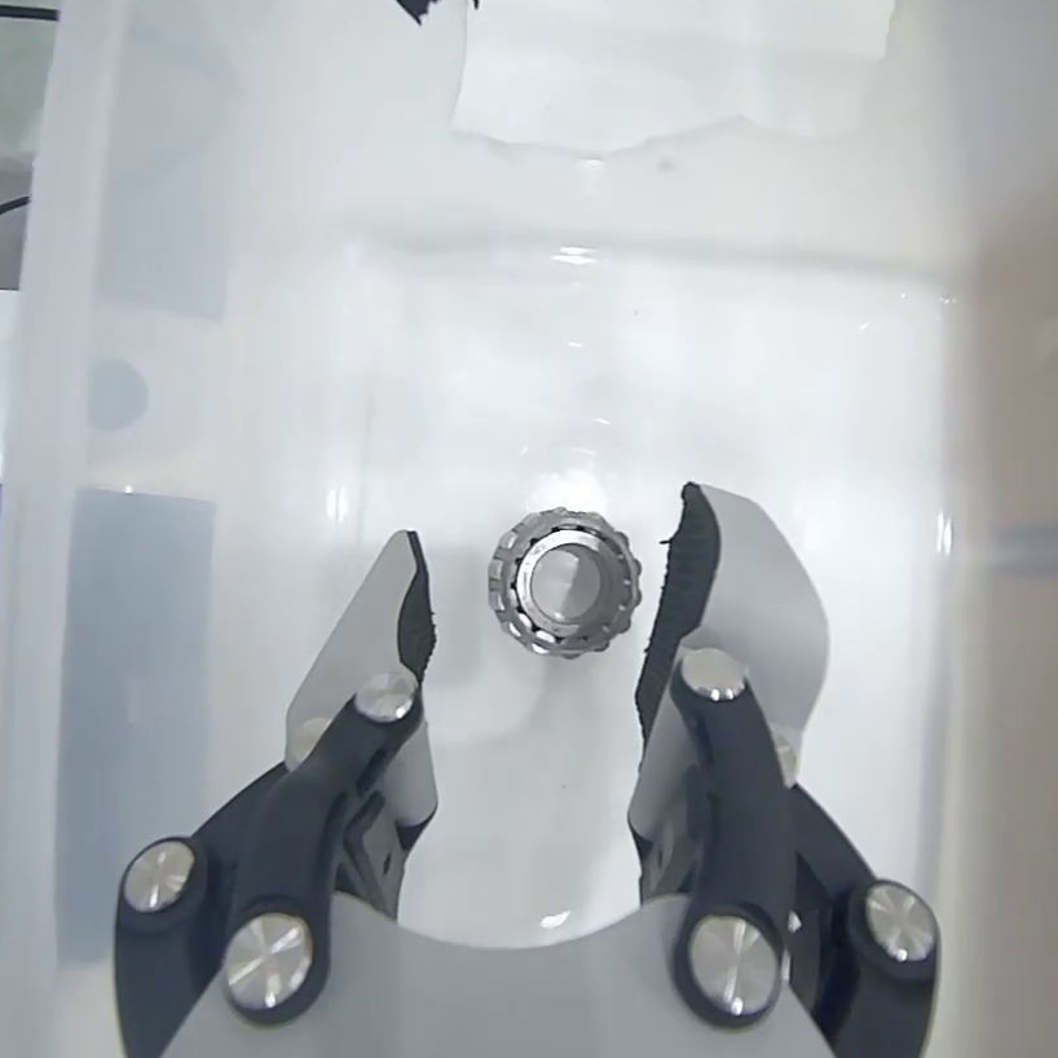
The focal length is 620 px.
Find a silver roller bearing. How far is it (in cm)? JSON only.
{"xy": [564, 578], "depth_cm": 15.4}
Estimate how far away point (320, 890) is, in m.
0.064
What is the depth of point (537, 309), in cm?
16.6
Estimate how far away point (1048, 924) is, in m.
0.130
